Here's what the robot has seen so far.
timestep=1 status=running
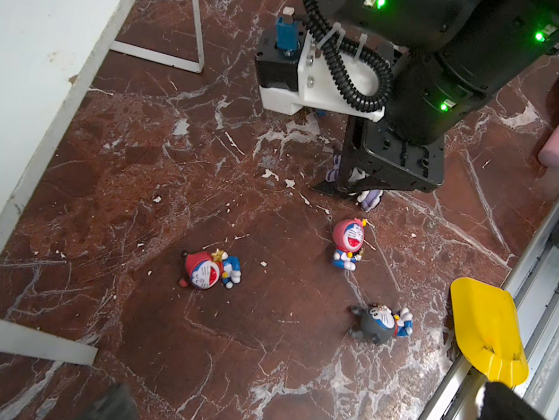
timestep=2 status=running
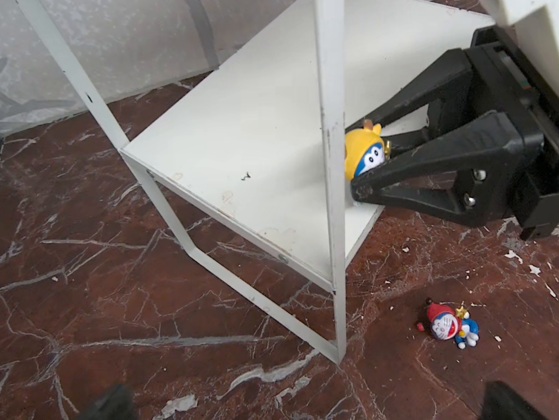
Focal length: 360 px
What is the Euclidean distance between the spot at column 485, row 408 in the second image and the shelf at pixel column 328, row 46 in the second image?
0.10 meters

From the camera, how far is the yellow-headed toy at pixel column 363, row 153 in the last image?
0.19 meters

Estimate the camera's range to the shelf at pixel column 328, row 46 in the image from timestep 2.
0.09 meters

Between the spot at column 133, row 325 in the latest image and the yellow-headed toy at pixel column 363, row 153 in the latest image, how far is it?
0.31 meters

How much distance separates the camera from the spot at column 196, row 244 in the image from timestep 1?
0.33 meters

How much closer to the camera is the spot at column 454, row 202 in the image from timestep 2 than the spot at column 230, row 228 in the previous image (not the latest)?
0.15 meters

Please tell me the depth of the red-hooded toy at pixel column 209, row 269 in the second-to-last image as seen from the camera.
0.30 meters

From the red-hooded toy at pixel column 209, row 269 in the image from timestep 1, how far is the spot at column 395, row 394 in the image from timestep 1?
0.19 meters

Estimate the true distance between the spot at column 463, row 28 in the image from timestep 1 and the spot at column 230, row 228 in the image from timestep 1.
0.24 meters

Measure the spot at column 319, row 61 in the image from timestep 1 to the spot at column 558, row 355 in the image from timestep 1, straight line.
0.34 meters

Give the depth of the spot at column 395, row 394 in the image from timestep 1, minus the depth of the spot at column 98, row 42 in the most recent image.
-0.28 meters

